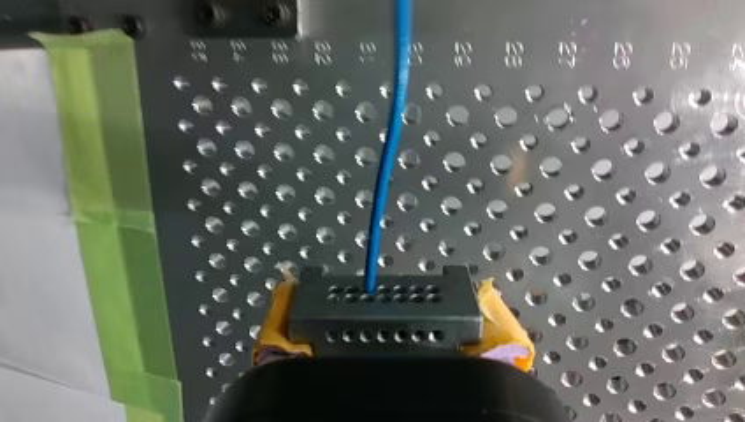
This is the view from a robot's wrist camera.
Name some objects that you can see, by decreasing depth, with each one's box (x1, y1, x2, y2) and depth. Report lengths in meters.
1. white paper sheet: [0, 47, 109, 397], 0.327 m
2. green tape: [32, 30, 183, 422], 0.260 m

